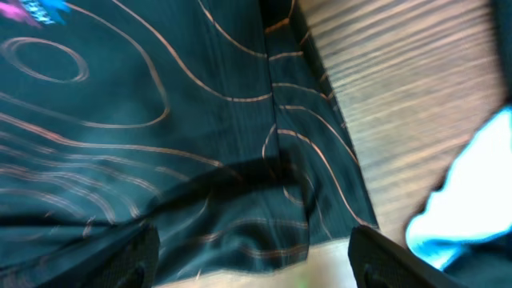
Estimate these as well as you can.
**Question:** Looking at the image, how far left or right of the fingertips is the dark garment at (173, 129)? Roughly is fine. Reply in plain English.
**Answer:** The horizontal offset in the image from the tool tip to the dark garment at (173, 129) is 36 millimeters to the left.

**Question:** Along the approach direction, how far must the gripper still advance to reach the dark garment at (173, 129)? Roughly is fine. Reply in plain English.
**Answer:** The axial distance from the jaws to the dark garment at (173, 129) is 36 millimeters.

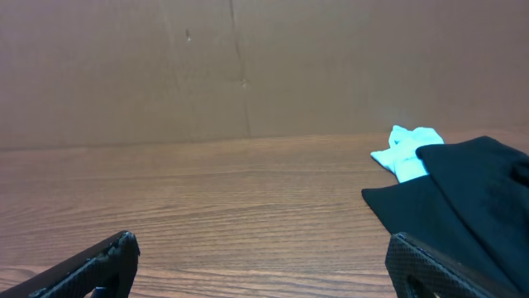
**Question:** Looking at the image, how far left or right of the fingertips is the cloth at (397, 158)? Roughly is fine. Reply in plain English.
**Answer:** The horizontal offset in the image from the tool tip to the cloth at (397, 158) is 235 millimeters to the right.

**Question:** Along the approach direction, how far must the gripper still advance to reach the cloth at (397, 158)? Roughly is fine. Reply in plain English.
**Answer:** The axial distance from the jaws to the cloth at (397, 158) is 347 millimeters.

